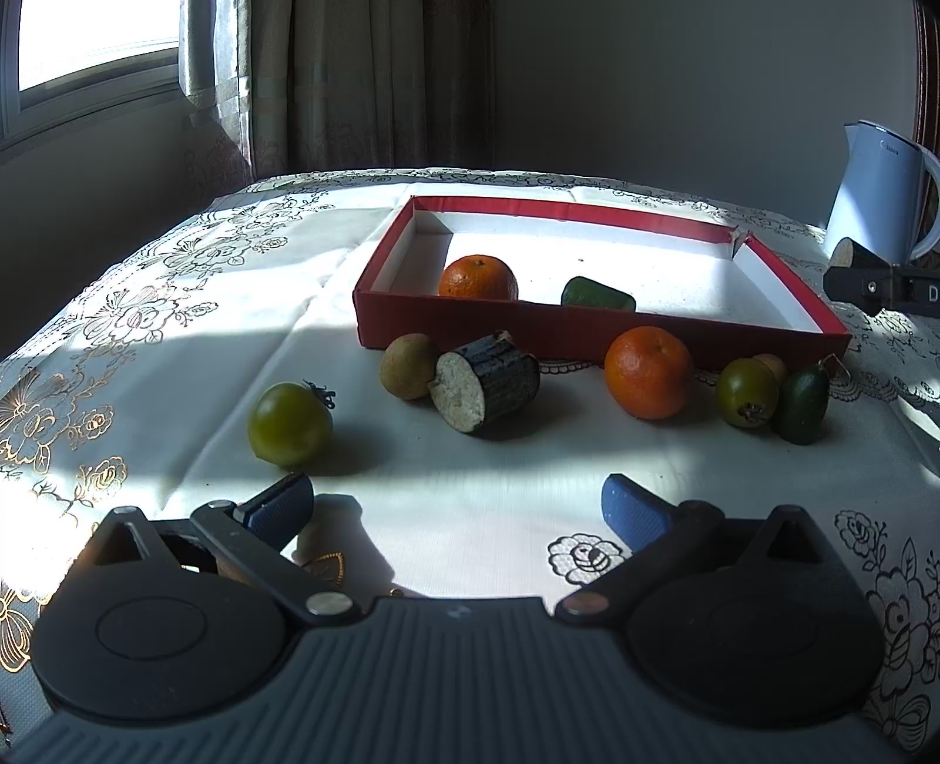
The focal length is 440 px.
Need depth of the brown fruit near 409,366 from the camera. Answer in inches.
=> 7.4 inches
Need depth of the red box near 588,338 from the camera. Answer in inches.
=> 8.4 inches
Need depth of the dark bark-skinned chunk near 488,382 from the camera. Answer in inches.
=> 6.7 inches
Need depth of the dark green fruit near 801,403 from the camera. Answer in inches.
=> 6.5 inches
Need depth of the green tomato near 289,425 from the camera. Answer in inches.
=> 6.1 inches
